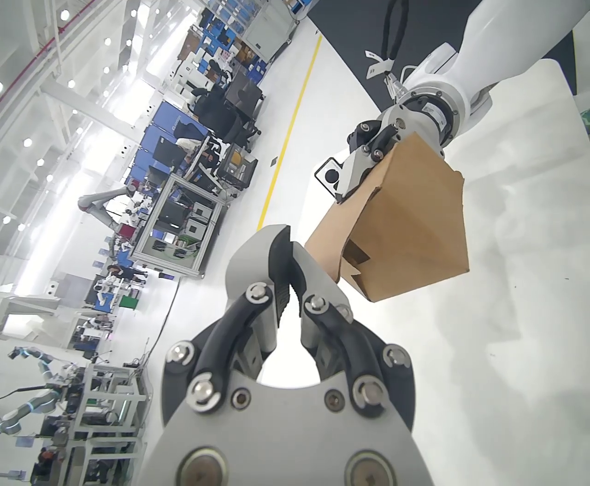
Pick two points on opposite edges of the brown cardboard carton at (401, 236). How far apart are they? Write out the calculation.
Actual size: about 13.7 cm
Edges: (351, 285), (462, 178)
Apparent size = sqrt((462 - 351)^2 + (285 - 178)^2) = 154 px
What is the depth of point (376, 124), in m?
0.190
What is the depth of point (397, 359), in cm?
7.0
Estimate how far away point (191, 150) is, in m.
3.428
